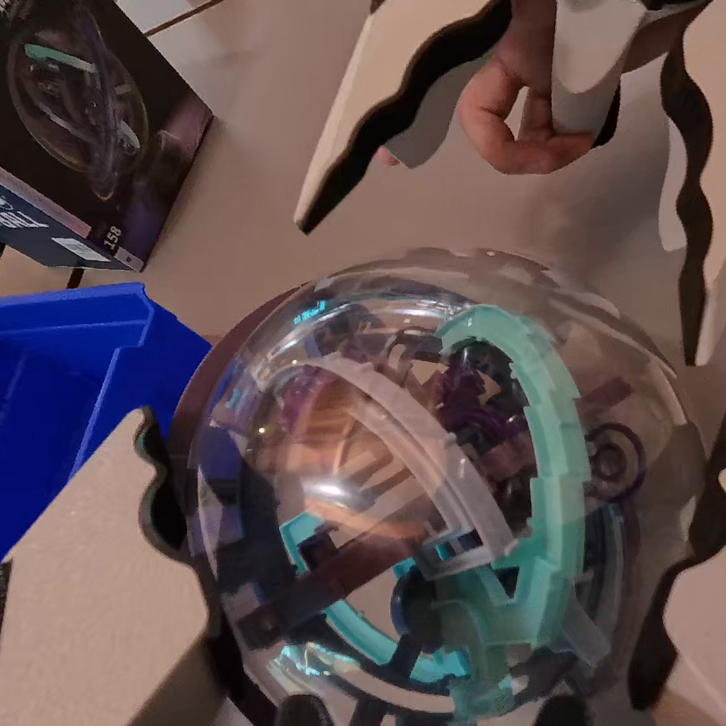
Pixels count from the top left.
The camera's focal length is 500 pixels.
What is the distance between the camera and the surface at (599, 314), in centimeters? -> approximately 13.7 cm
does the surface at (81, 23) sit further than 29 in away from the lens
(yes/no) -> no
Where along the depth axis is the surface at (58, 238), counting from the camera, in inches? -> approximately 18.9 in
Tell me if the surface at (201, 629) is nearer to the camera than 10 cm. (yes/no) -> yes
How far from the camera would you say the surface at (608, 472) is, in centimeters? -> approximately 10.6 cm
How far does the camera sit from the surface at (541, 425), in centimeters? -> approximately 10.2 cm
